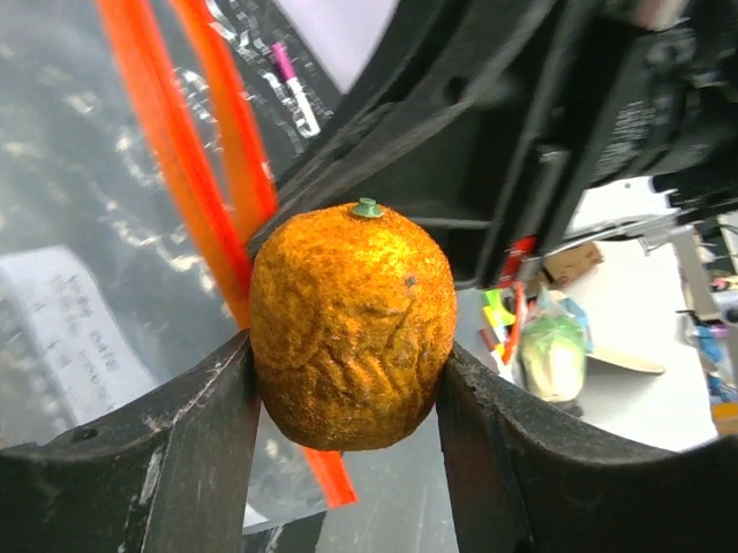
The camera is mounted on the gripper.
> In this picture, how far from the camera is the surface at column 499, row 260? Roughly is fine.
0.16 m
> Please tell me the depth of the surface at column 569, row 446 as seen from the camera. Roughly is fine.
0.07 m
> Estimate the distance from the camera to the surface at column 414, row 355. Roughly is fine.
0.11 m
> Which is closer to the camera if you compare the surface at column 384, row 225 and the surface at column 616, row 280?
the surface at column 384, row 225
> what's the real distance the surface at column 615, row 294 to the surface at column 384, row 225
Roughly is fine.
2.88 m
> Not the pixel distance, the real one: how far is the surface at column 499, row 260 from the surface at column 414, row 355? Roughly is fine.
0.06 m
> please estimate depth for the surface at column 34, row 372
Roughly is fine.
0.30 m
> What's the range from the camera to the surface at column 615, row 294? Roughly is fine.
2.68 m
